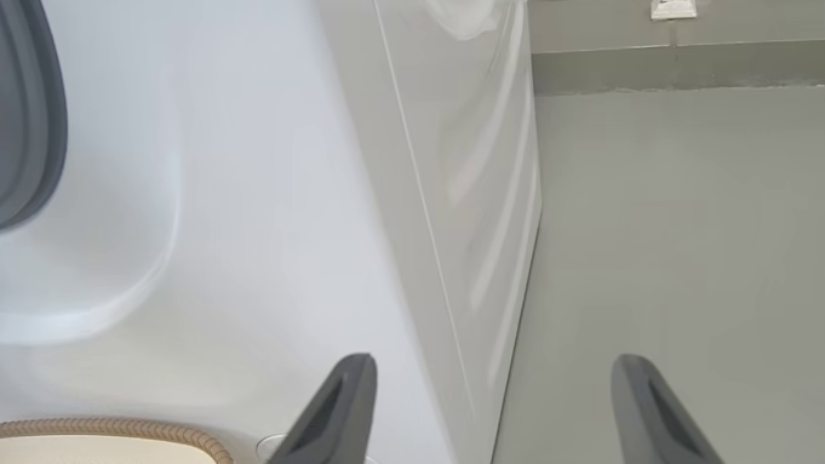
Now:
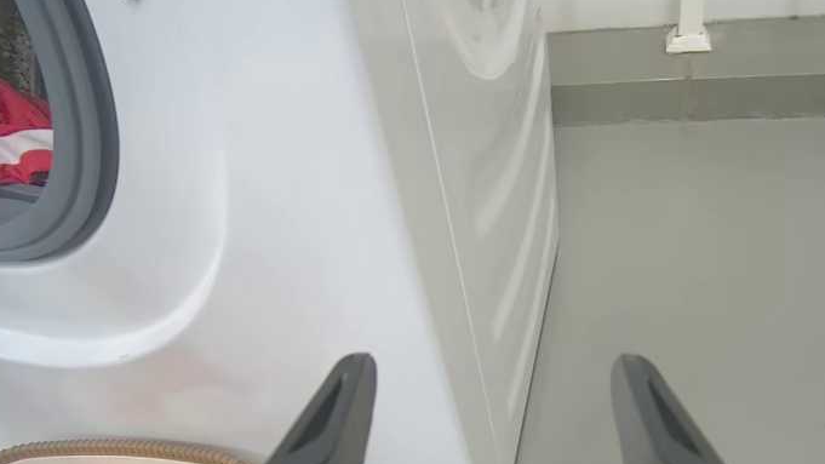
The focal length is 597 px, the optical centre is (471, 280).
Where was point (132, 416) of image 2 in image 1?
[101, 394]
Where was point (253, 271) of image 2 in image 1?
[215, 241]
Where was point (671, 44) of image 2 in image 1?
[656, 10]
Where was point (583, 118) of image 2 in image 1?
[566, 87]
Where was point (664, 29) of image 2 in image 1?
out of view
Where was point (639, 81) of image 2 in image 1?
[623, 49]
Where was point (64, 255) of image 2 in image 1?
[18, 225]
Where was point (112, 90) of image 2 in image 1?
[55, 46]
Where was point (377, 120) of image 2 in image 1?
[336, 74]
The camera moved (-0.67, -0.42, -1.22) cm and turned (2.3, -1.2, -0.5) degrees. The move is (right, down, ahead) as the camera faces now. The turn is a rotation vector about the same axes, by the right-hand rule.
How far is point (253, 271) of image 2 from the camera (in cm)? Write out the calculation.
In image 1: (215, 241)
Lens distortion: small
With the camera's turn undone = (215, 241) rotated by (-2.3, 1.2, 0.5) degrees = (230, 263)
Shift in x = 230 − 253 = -23 px
Pixels from centre = 230 − 471 = -241 px
Depth = (focal length × move right − pixels from centre × move ahead) ÷ shift = (597 × (-0.67) − (-241) × (-1.22)) ÷ (-23) = (-399.99 − 294.02) ÷ (-23) = -694.01 ÷ (-23) = 30.2 cm
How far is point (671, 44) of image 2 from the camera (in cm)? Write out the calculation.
In image 1: (656, 10)
Lens distortion: small
With the camera's turn undone = (656, 10) rotated by (-2.3, 1.2, 0.5) degrees = (669, 38)
Shift in y = 38 − 44 = -6 px, too small to triangulate
Depth ≈ 95.3 cm
